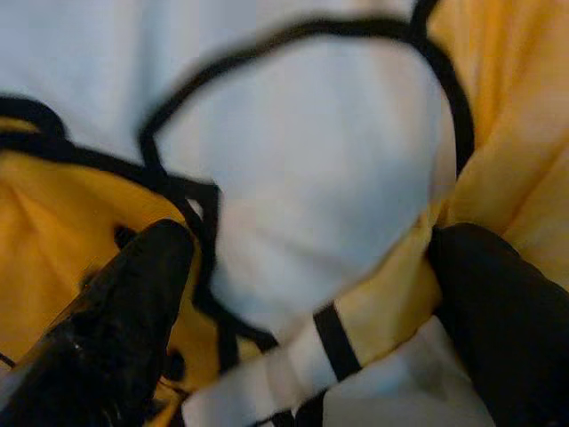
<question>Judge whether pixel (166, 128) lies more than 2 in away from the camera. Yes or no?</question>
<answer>yes</answer>
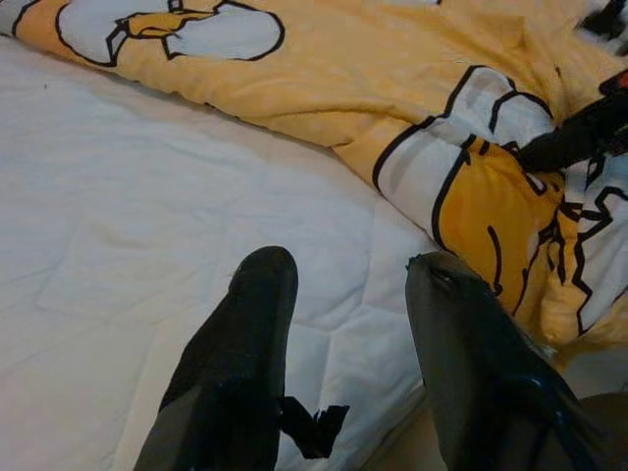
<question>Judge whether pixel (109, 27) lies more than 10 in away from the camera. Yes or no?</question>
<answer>yes</answer>
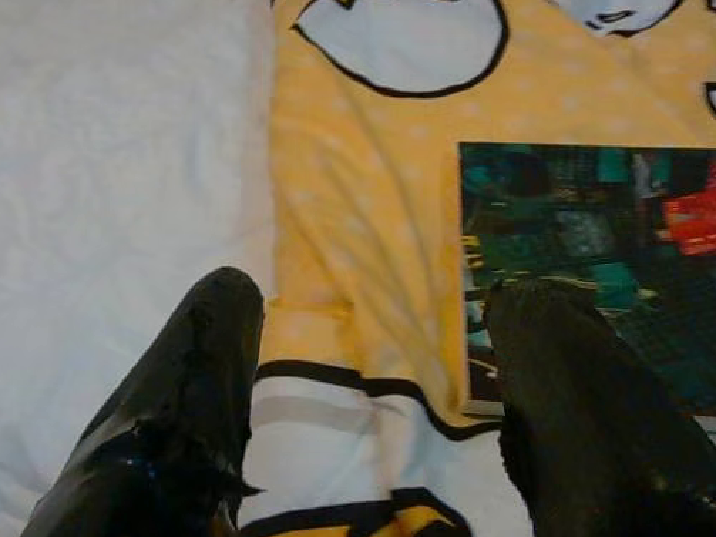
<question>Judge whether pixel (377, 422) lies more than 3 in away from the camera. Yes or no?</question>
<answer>yes</answer>
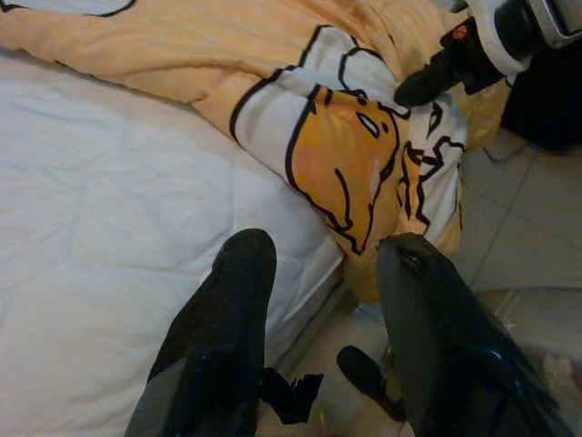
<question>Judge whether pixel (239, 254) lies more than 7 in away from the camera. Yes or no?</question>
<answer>no</answer>
